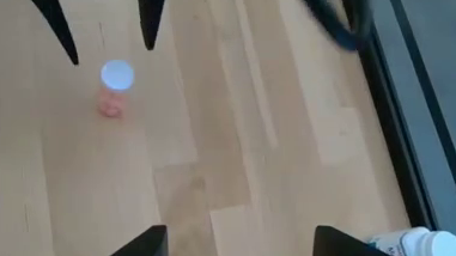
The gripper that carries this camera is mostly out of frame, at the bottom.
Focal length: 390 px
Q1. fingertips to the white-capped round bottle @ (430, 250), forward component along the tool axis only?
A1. 20.6 cm

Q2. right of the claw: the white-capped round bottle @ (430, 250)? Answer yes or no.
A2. Yes

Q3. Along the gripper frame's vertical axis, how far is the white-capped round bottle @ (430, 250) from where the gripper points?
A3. Down: 13.1 cm

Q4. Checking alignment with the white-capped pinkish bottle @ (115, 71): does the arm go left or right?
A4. Left

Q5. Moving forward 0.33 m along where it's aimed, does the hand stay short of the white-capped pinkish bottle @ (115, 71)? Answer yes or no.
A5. No

